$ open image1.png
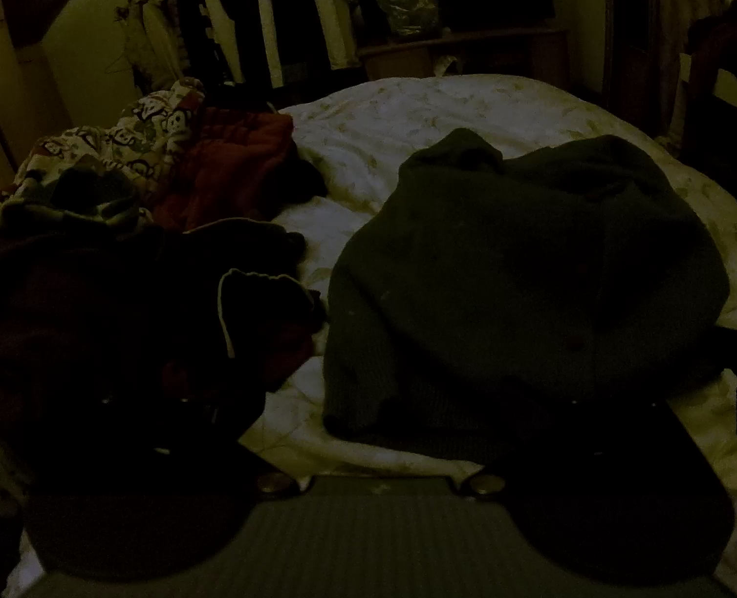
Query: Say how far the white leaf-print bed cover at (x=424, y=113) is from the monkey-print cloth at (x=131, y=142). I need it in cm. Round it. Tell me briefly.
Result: Just about 63 centimeters.
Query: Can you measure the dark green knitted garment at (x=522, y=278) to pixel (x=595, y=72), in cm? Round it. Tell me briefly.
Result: ~227 centimeters
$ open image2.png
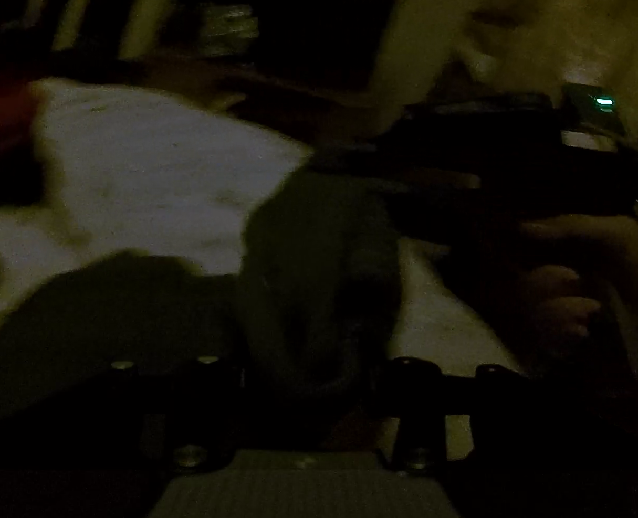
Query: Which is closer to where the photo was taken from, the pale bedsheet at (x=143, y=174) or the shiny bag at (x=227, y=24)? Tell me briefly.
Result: The pale bedsheet is closer.
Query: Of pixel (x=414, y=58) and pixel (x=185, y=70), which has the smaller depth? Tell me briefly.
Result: Closer: pixel (x=185, y=70)
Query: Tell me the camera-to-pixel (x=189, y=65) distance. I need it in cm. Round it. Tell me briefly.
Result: 162 centimeters.
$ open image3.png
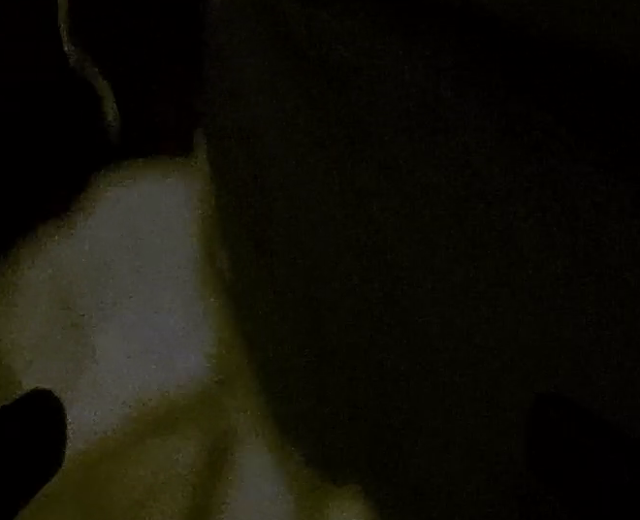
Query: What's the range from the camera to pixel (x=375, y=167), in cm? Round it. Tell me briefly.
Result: Depth: 28 centimeters.
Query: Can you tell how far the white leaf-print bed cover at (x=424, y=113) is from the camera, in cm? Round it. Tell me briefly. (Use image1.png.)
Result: Roughly 76 centimeters from the viewpoint.
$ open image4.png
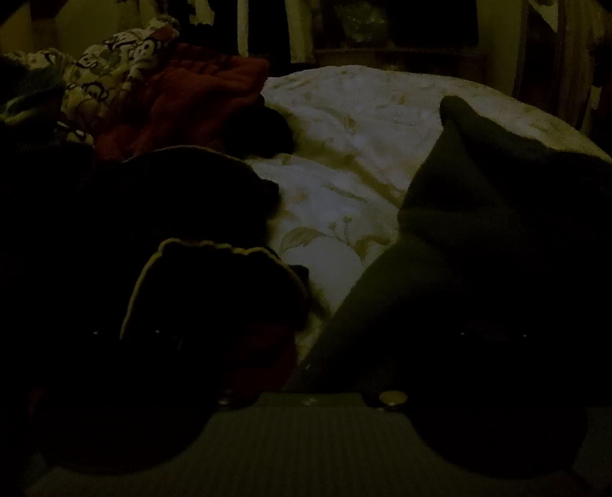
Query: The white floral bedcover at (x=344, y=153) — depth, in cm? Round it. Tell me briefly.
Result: It's 37 centimeters away.
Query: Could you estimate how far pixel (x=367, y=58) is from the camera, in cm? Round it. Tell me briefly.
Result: That's 146 centimeters.
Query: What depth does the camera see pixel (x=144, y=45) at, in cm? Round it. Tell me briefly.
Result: The depth is 31 centimeters.
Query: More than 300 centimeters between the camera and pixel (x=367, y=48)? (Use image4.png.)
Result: No
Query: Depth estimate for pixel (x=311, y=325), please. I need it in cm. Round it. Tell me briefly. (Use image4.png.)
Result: About 18 centimeters.
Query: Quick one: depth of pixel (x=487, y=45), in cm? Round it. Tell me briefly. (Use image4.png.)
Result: Roughly 145 centimeters from the viewpoint.
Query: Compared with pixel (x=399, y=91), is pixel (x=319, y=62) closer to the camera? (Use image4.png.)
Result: No
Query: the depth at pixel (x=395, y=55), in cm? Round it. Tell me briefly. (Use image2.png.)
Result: I'd estimate 222 centimeters.
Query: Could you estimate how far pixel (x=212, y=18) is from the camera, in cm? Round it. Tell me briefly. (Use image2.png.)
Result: Its depth is about 160 centimeters.
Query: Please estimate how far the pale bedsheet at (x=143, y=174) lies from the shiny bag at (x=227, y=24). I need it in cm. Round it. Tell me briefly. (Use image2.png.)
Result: That's roughly 145 centimeters.
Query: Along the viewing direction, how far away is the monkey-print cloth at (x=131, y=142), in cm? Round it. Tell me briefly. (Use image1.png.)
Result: Roughly 49 centimeters.
